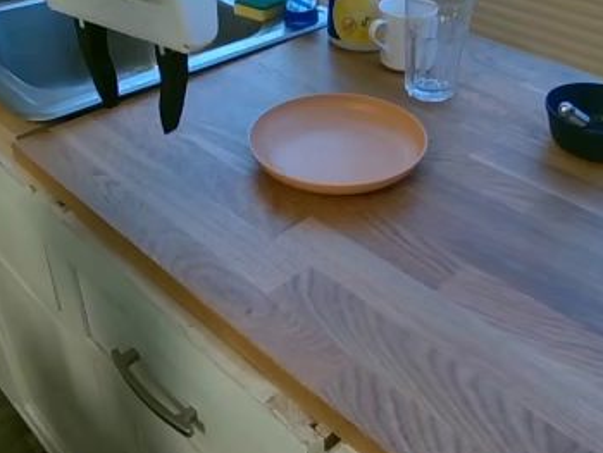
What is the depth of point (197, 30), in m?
0.561
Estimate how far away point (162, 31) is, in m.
0.576
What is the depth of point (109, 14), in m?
0.609
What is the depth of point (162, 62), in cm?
60.6
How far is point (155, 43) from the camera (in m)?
0.600
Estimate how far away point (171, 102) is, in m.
0.631
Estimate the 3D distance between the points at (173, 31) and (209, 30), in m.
0.030
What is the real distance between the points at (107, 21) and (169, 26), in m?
0.082
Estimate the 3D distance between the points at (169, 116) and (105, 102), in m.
0.091
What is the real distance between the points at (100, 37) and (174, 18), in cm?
13.4
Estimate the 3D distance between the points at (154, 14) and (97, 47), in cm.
11.3
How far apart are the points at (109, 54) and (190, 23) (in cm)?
15.7
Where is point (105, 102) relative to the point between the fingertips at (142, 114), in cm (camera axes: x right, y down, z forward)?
-3.9, -1.3, 0.9
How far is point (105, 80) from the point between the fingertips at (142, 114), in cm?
5.0
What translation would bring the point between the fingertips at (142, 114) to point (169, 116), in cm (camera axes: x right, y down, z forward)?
3.6, 0.4, -4.0
